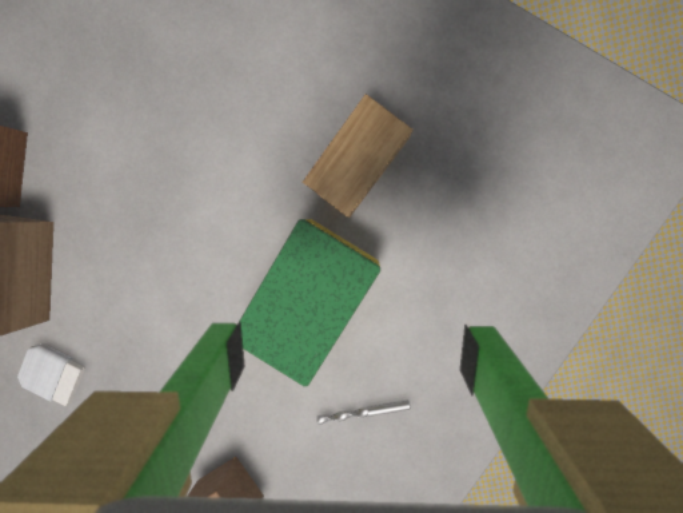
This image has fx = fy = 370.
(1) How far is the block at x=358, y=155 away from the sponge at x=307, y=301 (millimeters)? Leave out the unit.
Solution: 91
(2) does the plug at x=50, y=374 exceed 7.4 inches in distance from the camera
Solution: yes
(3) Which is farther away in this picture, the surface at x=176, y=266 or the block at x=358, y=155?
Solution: surface at x=176, y=266
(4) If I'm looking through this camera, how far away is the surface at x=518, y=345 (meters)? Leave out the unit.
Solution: 0.246
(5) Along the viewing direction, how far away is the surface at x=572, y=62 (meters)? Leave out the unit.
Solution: 0.226
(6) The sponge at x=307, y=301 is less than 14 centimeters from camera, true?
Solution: no
